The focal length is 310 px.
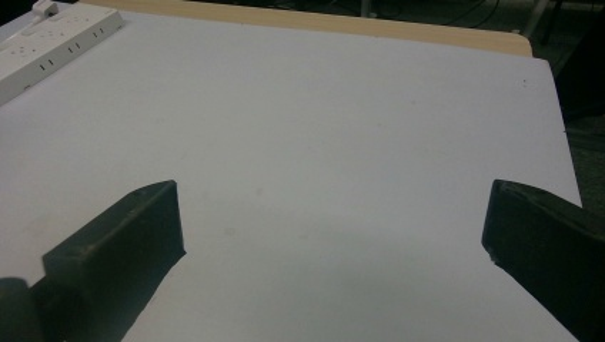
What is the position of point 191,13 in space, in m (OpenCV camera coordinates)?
(-0.181, -0.263, 0.510)

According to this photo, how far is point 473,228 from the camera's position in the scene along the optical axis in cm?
22.7

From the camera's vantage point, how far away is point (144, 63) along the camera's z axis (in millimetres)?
411

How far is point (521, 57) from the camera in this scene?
362mm

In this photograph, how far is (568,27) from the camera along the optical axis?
1.593 meters

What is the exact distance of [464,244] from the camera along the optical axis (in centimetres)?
22.0

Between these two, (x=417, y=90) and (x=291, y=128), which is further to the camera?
(x=417, y=90)

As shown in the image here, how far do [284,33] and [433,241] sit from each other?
1.151 feet

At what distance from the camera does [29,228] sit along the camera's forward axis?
25.1 centimetres

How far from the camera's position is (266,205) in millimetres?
252

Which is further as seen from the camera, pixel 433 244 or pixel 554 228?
pixel 433 244

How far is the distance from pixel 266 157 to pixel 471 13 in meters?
2.003

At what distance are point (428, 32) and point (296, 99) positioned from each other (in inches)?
9.51

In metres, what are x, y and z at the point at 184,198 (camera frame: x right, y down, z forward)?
(-0.099, 0.023, 0.262)

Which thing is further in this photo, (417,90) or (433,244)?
(417,90)

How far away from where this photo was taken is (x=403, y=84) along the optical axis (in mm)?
344

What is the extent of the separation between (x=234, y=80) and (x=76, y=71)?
21.7cm
